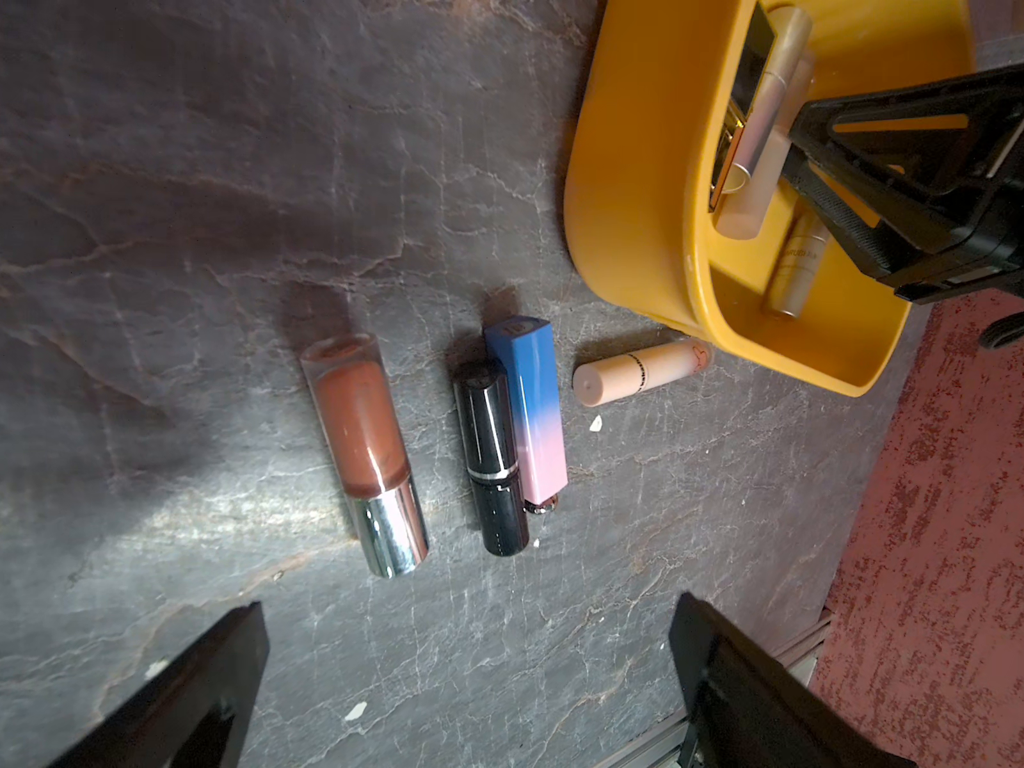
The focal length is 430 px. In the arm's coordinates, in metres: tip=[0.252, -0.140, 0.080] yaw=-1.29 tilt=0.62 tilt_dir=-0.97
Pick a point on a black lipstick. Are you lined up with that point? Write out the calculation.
Black lipstick: at (491, 458)
Where the gripper would land if it went straight down: (379, 514)
Offset right in the image ≈ 0.045 m
Offset up in the image ≈ 0.005 m
Image right, in the arm's axes = (cos(yaw), sin(yaw)) = (cos(-1.29), sin(-1.29)) = (0.277, -0.961)
Image up, in the arm's axes = (-sin(yaw), cos(yaw)) = (0.961, 0.277)
Move = offset right * image right + offset up * image up = 0.045 * (0.277, -0.961) + 0.005 * (0.961, 0.277) = (0.017, -0.042) m
New position = tip + move = (0.252, -0.140) + (0.017, -0.042) = (0.269, -0.182) m
Length of the move = sqrt(0.017^2 + (-0.042)^2) = 0.045 m
Lined up (within 0.02 m)? 0.045 >= 0.02, so no
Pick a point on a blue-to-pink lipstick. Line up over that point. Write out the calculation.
Blue-to-pink lipstick: at (527, 405)
Where the gripper would land if it went straight down: (379, 514)
Offset right in the image ≈ 0.060 m
Offset up in the image ≈ 0.021 m
Image right, in the arm's axes = (cos(yaw), sin(yaw)) = (cos(-1.29), sin(-1.29)) = (0.277, -0.961)
Image up, in the arm's axes = (-sin(yaw), cos(yaw)) = (0.961, 0.277)
Move = offset right * image right + offset up * image up = 0.060 * (0.277, -0.961) + 0.021 * (0.961, 0.277) = (0.037, -0.052) m
New position = tip + move = (0.252, -0.140) + (0.037, -0.052) = (0.289, -0.192) m
Length of the move = sqrt(0.037^2 + (-0.052)^2) = 0.064 m
Lined up before moving (within 0.02 m)? 0.064 >= 0.02, so no
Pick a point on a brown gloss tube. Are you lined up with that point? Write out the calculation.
Brown gloss tube: at (365, 445)
Where the gripper would land if it went straight down: (379, 514)
Offset right in the image ≈ -0.003 m
Offset up in the image ≈ 0.022 m
Image right, in the arm's axes = (cos(yaw), sin(yaw)) = (cos(-1.29), sin(-1.29)) = (0.277, -0.961)
Image up, in the arm's axes = (-sin(yaw), cos(yaw)) = (0.961, 0.277)
Move = offset right * image right + offset up * image up = -0.003 * (0.277, -0.961) + 0.022 * (0.961, 0.277) = (0.020, 0.009) m
New position = tip + move = (0.252, -0.140) + (0.020, 0.009) = (0.272, -0.131) m
Length of the move = sqrt(0.020^2 + 0.009^2) = 0.022 m
Lined up (within 0.02 m)? 0.022 >= 0.02, so no
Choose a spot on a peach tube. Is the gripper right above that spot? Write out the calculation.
Peach tube: at (637, 368)
Where the gripper would land if it went straight down: (379, 514)
Offset right in the image ≈ 0.129 m
Offset up in the image ≈ 0.023 m
Image right, in the arm's axes = (cos(yaw), sin(yaw)) = (cos(-1.29), sin(-1.29)) = (0.277, -0.961)
Image up, in the arm's axes = (-sin(yaw), cos(yaw)) = (0.961, 0.277)
Move = offset right * image right + offset up * image up = 0.129 * (0.277, -0.961) + 0.023 * (0.961, 0.277) = (0.058, -0.118) m
New position = tip + move = (0.252, -0.140) + (0.058, -0.118) = (0.310, -0.258) m
Length of the move = sqrt(0.058^2 + (-0.118)^2) = 0.131 m
Lined up (within 0.02 m)? 0.131 >= 0.02, so no
